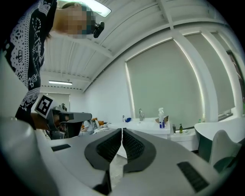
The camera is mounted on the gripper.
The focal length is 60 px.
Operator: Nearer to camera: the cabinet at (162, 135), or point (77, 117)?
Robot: Point (77, 117).
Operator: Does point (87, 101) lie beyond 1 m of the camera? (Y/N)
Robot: Y.
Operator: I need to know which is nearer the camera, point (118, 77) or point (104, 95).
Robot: Point (118, 77).
